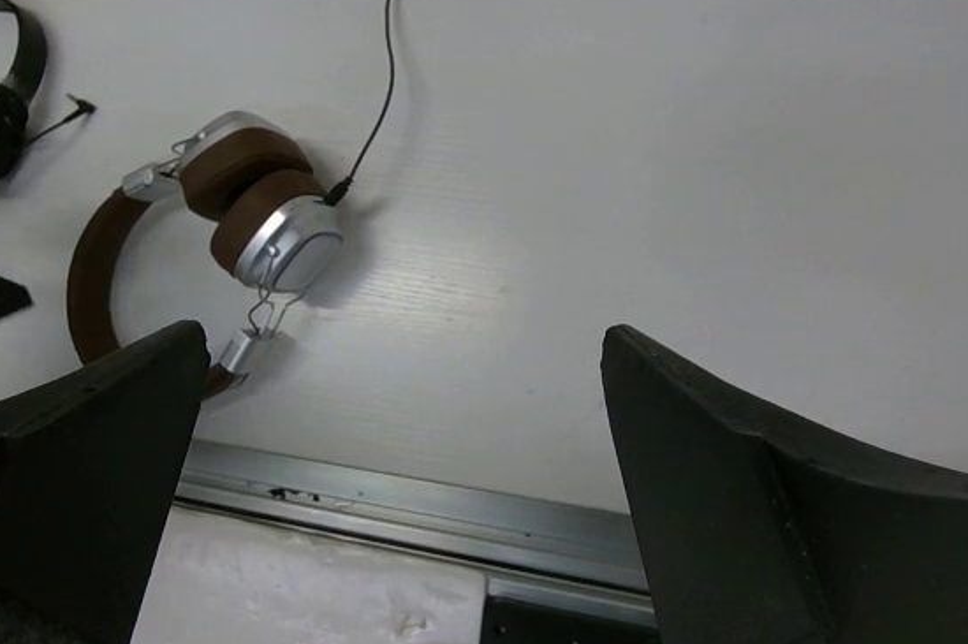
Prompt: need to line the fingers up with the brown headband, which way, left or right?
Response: left

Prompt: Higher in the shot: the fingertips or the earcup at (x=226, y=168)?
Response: the earcup at (x=226, y=168)

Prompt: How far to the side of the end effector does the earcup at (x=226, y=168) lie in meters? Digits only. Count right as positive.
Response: -0.112

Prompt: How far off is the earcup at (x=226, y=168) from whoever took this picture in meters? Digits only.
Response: 0.399

